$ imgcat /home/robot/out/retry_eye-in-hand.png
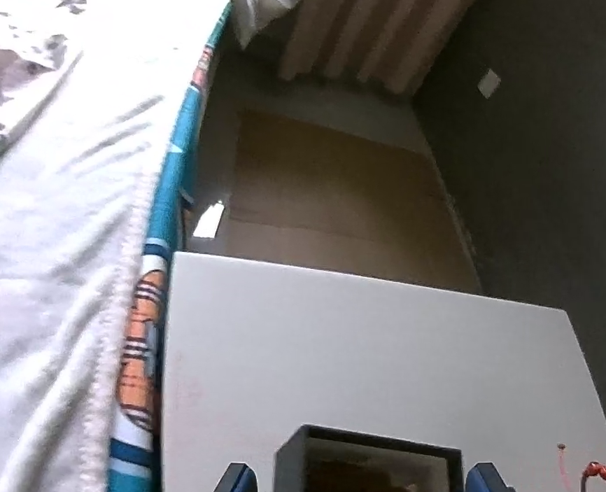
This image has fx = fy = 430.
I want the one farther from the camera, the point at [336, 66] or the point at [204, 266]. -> the point at [336, 66]
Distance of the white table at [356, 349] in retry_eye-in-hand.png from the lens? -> 31.6 cm
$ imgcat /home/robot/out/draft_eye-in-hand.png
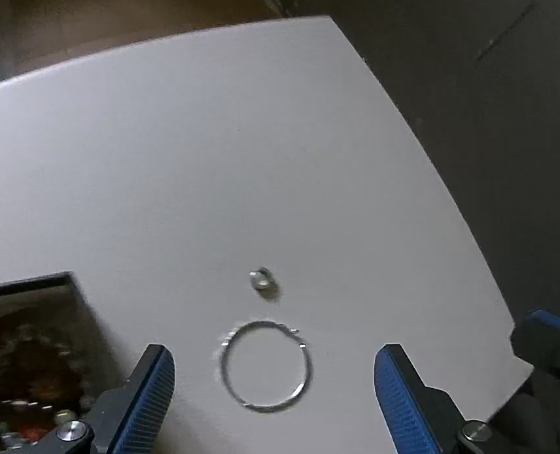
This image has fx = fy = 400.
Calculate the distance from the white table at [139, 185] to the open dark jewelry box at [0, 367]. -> 12.9 cm
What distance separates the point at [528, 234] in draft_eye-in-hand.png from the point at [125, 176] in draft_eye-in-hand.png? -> 61.6 cm
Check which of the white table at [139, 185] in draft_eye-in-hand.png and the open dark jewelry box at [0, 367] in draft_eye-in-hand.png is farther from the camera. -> the white table
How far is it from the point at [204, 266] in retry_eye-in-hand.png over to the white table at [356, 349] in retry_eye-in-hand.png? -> 13.2 cm
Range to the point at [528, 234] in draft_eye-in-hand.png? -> 57.9 cm
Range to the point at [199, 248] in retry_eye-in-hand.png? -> 89.6 cm
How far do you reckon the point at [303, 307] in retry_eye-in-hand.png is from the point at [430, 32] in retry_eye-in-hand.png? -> 148.0 cm
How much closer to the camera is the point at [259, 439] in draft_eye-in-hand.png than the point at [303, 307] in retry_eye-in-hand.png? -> 13.5 cm
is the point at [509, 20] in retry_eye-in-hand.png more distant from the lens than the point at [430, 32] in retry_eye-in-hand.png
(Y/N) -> N
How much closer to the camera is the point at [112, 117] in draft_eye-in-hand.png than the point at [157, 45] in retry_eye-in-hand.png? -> 32.0 cm
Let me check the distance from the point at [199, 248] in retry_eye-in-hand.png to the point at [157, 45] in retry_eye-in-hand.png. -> 45.3 cm
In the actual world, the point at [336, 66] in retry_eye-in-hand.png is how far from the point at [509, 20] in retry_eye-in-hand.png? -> 63.2 cm
